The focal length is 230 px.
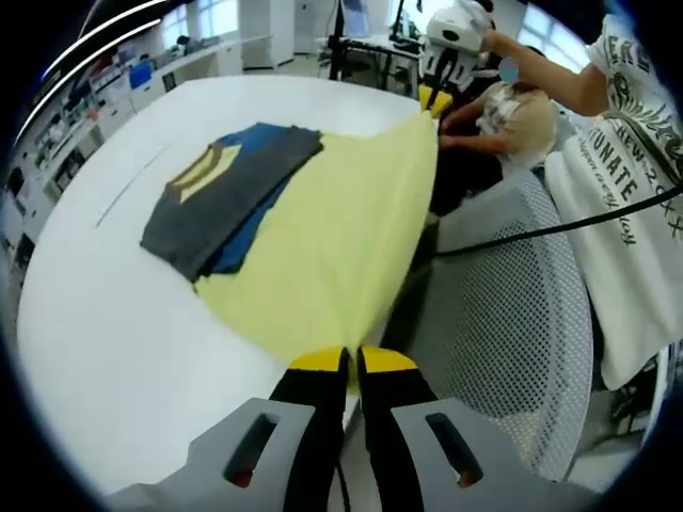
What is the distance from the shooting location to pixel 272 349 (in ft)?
0.654

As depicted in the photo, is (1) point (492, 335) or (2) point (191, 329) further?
(2) point (191, 329)

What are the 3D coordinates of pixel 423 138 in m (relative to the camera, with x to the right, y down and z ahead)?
(0.089, -0.142, 0.244)

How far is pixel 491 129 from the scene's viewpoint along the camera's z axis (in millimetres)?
770

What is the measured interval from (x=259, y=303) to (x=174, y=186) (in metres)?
0.286

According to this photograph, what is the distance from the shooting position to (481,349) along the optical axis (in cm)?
13.8

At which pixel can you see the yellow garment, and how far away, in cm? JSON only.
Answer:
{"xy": [320, 245], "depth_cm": 24.6}

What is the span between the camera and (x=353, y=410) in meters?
0.179

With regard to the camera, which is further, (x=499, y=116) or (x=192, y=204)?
(x=499, y=116)

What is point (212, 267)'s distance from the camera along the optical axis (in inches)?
9.25

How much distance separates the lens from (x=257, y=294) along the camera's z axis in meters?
0.223

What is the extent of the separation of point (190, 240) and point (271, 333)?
0.554 feet

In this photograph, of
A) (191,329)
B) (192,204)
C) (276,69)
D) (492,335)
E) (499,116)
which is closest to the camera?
(492,335)

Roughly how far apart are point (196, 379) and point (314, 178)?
11.74 inches

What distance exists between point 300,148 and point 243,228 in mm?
177

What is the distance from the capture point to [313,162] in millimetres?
330

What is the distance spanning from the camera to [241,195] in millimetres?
291

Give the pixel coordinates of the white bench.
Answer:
(96, 320)

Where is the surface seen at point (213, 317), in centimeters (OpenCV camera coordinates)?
(-15.0, 7.1, 20.9)
